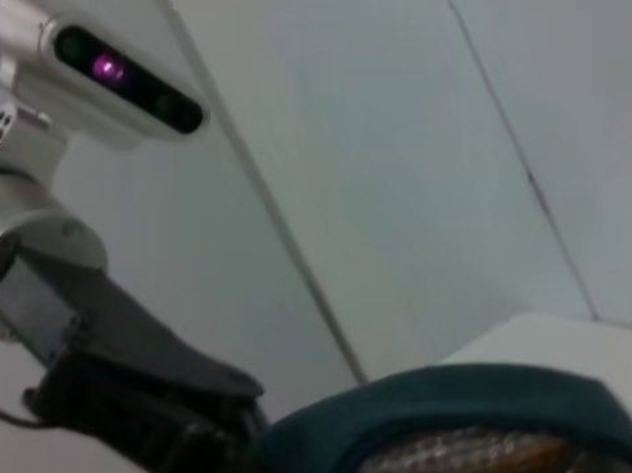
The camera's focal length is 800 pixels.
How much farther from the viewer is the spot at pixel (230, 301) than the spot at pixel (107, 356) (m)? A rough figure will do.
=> 1.2 m
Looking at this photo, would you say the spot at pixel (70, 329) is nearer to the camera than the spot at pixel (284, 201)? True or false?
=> True
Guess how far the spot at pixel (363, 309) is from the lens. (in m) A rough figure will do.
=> 1.3 m
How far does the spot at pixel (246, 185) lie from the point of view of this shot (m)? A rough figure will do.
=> 1.4 m
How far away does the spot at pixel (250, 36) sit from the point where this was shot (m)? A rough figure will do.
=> 1.1 m
